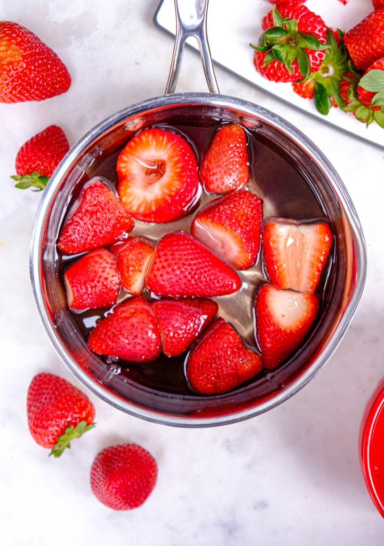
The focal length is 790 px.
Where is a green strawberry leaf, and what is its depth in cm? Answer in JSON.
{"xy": [70, 437], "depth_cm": 42.3}
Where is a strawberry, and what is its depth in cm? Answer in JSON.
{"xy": [189, 270], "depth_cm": 37.1}
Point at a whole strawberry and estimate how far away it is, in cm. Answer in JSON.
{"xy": [57, 412], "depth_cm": 42.0}
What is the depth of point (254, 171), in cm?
37.8
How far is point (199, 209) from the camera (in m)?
0.380
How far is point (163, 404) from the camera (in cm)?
38.2
